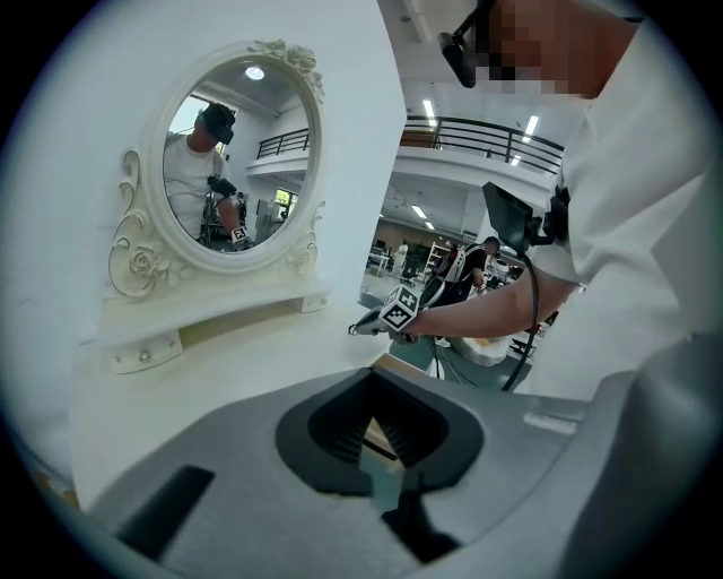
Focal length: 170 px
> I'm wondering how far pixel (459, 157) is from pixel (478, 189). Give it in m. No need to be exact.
0.7
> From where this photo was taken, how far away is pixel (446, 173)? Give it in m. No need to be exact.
2.5
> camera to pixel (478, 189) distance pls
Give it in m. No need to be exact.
2.4
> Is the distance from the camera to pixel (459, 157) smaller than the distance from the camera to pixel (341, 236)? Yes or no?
No.
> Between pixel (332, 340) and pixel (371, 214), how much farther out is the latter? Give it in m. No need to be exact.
0.5
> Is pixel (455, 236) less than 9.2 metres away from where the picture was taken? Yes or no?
Yes.
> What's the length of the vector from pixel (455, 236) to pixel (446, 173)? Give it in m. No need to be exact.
1.9
